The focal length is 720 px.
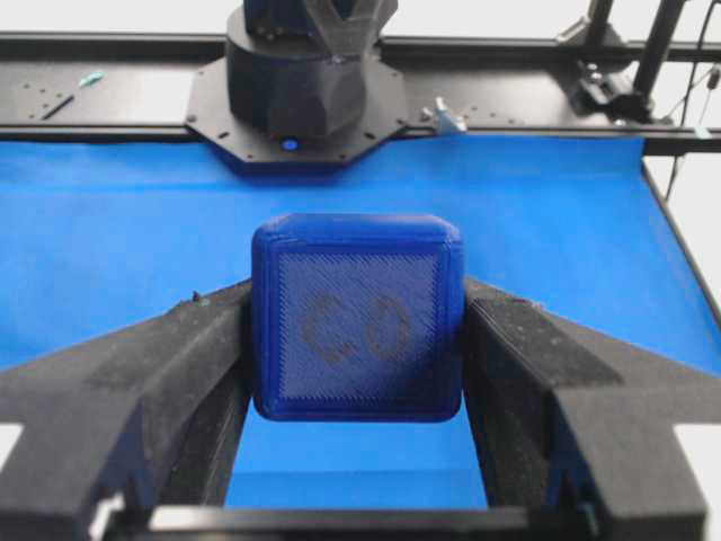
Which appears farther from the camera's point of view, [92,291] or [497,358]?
[92,291]

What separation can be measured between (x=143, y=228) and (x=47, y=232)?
7.4cm

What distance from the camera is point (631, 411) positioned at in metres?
0.089

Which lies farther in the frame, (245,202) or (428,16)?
(428,16)

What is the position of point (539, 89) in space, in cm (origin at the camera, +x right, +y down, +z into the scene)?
(19.7, -18.2, 74.0)

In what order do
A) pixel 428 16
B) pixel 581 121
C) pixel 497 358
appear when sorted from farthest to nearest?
pixel 428 16, pixel 581 121, pixel 497 358

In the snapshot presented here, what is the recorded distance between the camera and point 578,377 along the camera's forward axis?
0.316 feet

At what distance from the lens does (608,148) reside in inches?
25.22

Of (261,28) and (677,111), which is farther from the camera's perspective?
(677,111)

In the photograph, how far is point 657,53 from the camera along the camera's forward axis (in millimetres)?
704

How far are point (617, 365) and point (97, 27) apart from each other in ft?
2.652

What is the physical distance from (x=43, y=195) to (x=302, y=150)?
21.8 cm

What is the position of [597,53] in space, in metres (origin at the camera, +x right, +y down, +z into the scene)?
(0.272, -0.231, 0.779)

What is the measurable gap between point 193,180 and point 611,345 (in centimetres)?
53.5

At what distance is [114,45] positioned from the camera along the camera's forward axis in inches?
29.60

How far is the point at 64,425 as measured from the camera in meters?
0.090

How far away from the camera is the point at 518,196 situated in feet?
2.019

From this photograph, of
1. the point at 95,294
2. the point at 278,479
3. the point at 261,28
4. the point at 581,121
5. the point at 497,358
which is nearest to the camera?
the point at 497,358

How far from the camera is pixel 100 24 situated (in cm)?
80.3

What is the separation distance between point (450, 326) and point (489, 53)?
2.310ft

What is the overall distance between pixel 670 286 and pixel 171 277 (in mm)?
379

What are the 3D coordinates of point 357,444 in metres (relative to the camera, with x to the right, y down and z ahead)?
(0.006, 0.110, 0.442)

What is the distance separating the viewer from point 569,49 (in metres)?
0.777
